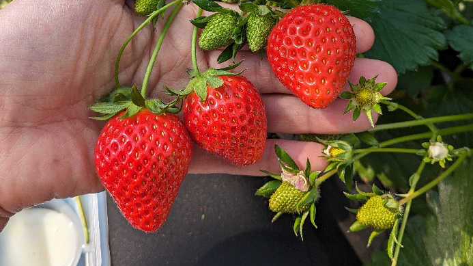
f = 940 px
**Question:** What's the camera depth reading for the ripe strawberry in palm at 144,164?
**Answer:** 40.1 cm

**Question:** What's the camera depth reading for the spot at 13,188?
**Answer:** 44.4 cm

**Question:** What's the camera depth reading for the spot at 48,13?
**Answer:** 43.5 cm

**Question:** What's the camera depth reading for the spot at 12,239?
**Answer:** 60.3 cm

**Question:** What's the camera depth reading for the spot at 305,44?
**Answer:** 39.7 cm

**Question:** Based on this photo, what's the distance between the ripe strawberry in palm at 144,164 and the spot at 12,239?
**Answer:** 24.5 cm

